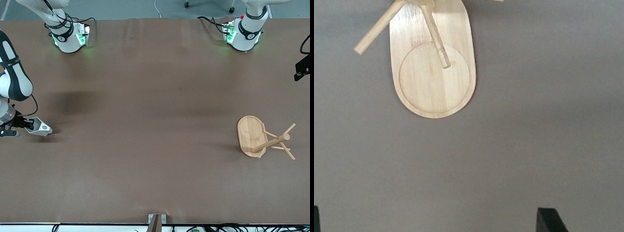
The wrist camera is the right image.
does the surface at (x=461, y=216) exceed 1 metre in distance from the camera
no
Give the depth of the surface at (x=366, y=112) relative to the camera. I need it in metres.
approximately 0.623 metres
What's the distance between the surface at (x=315, y=76) and the surface at (x=461, y=216), in metres?
approximately 0.354 metres
Say the depth of the surface at (x=604, y=71). I need it in metres.
approximately 0.632 metres
Tell me how far into the scene the surface at (x=315, y=76) sits, measured from the camera. I need it in metres.
approximately 0.605 metres
Find the distance between the surface at (x=579, y=158) and the camera. I need it in metres.
approximately 0.663 metres
More than 1 metre between the camera and the surface at (x=623, y=33)?
no
